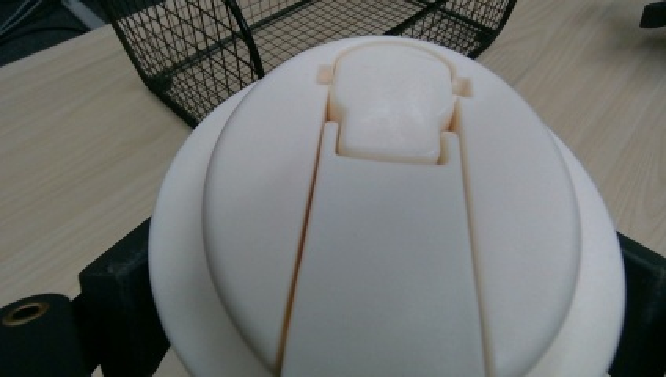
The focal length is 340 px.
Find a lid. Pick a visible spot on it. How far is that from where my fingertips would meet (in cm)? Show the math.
Where the fingertips would meet: at (362, 211), depth ~ 11.4 cm
Lid: at (390, 244), depth ~ 5.7 cm
Ahead = object depth - fingertip depth = 5.7 - 11.4 = -5.7 cm
Right of the fingertips ~ 0.0 cm
Down from the fingertips ~ 0.2 cm
Total distance = sqrt(ahead**2 + right**2 + down**2) = sqrt((-5.7)**2 + 0.0**2 + 0.2**2) = 5.7 cm
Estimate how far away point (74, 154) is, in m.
0.288
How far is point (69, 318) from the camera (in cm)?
6.2
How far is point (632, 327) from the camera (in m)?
0.068
